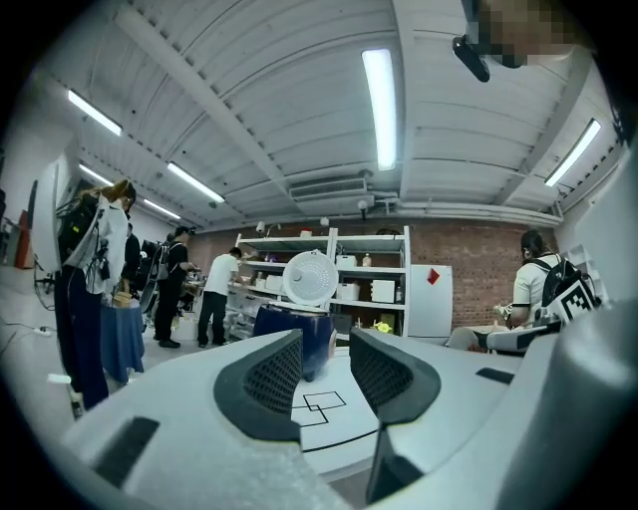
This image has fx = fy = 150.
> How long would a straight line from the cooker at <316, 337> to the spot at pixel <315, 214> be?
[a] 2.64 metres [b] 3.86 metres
[a] 2.64 metres
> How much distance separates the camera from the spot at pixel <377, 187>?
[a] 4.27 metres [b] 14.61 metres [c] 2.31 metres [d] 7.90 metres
[c] 2.31 metres
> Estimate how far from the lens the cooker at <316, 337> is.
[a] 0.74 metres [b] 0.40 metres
[b] 0.40 metres
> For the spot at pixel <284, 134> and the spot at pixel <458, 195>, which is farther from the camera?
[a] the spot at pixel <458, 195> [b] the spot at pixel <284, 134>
[a] the spot at pixel <458, 195>
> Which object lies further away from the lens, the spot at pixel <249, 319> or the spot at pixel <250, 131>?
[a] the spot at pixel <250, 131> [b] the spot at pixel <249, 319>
[b] the spot at pixel <249, 319>
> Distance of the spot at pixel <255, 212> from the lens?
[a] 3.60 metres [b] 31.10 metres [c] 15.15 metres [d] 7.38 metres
[a] 3.60 metres
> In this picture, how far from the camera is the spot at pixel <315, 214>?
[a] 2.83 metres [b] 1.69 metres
[a] 2.83 metres
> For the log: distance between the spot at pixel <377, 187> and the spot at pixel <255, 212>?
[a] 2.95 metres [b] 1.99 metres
[a] 2.95 metres
